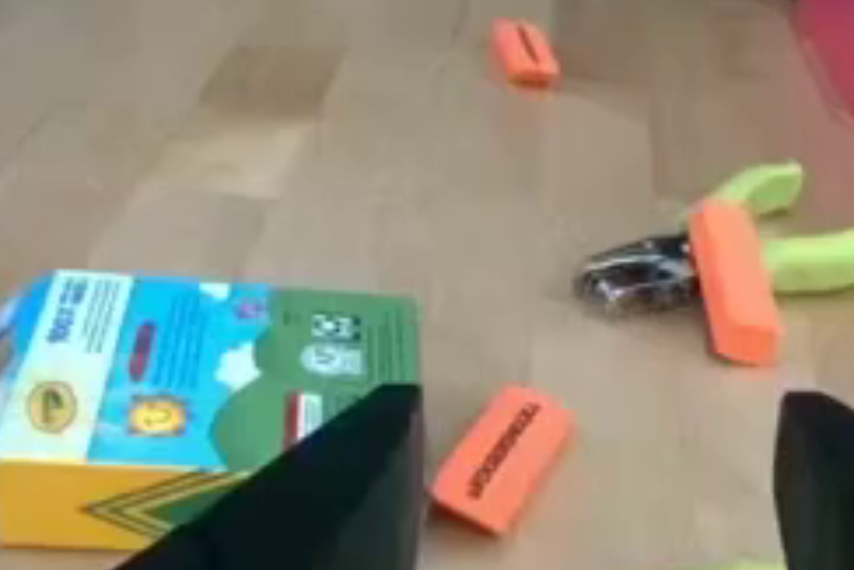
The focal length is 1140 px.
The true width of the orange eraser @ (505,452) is 2.3 centimeters.
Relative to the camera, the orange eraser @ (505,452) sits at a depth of 30.0 centimeters.
